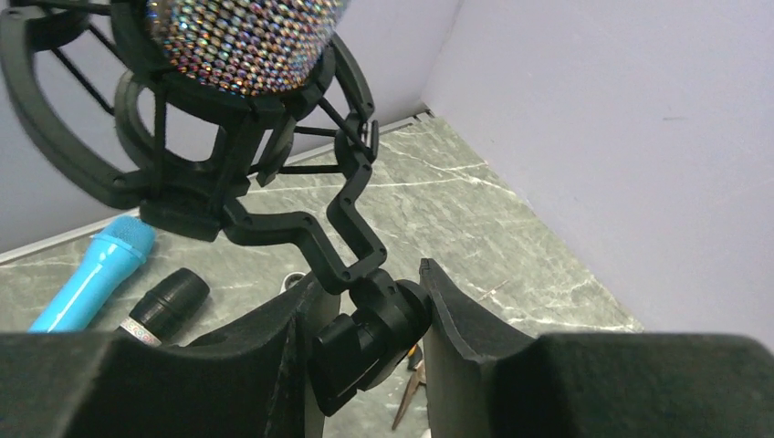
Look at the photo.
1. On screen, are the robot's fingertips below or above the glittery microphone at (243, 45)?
The robot's fingertips appear below the glittery microphone at (243, 45) in the image.
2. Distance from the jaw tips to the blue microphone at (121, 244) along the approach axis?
Still 13.6 centimetres.
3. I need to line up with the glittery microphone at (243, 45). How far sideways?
2.9 centimetres to the left, roughly.
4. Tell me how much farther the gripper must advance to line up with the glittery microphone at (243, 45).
It's 0.7 centimetres.
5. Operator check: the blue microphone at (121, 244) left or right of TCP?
Easy: left.
